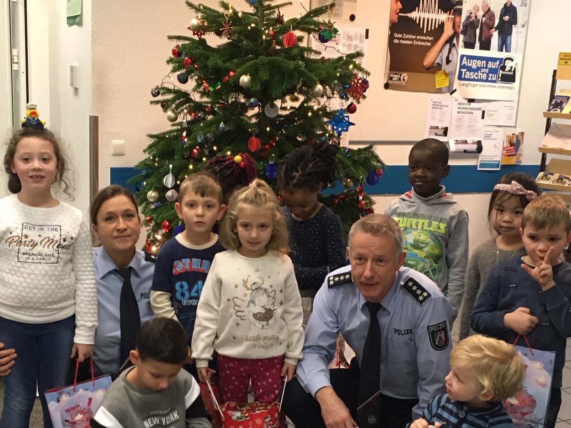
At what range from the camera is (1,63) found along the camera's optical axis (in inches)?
173

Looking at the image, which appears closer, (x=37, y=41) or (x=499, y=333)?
(x=499, y=333)

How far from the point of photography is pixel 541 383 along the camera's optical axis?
208 centimetres

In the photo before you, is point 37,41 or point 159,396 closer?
point 159,396

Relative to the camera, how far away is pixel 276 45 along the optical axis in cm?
286

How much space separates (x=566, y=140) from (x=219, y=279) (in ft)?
13.4

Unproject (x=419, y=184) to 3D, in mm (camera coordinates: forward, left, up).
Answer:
(2800, -638, 140)

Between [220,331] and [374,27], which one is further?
[374,27]

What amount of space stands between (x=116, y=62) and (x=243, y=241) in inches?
86.2

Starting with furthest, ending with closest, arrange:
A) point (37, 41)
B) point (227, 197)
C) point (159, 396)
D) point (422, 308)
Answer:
point (37, 41)
point (227, 197)
point (422, 308)
point (159, 396)

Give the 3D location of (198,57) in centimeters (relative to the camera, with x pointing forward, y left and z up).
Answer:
(278, 42, 75)

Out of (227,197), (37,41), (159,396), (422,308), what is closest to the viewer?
(159,396)

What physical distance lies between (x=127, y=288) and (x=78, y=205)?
7.14 ft

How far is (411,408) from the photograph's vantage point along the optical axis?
216 cm

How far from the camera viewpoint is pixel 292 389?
7.03ft

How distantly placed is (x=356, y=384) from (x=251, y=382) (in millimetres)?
429

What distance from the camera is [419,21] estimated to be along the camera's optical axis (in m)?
4.86

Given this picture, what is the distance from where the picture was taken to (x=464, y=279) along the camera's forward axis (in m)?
2.75

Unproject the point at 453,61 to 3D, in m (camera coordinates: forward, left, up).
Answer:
(5.08, -1.45, 1.32)

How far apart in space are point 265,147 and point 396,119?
7.72 ft

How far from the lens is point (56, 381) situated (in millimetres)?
2051

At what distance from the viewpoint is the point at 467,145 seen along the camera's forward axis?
17.5ft

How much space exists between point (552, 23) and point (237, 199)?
4787mm
